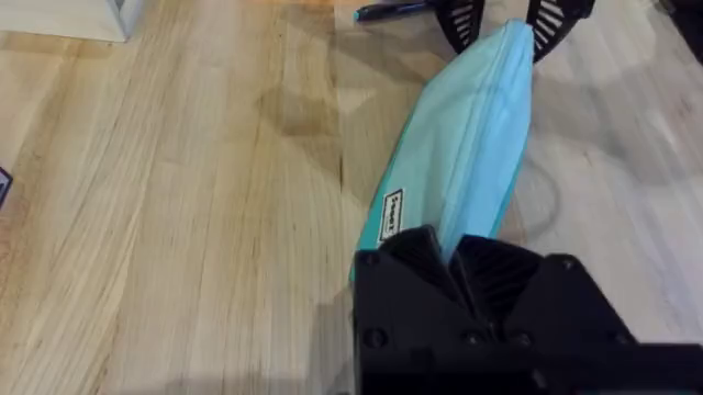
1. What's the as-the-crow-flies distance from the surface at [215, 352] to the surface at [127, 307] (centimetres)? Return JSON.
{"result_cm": 6.2}
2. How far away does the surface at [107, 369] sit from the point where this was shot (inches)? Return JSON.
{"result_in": 9.0}
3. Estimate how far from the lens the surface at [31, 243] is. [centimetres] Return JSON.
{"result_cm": 25.8}
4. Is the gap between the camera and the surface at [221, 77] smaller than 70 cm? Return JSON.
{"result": true}
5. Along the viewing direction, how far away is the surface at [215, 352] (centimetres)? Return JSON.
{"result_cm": 23.9}
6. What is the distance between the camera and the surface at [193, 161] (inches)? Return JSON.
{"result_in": 11.7}
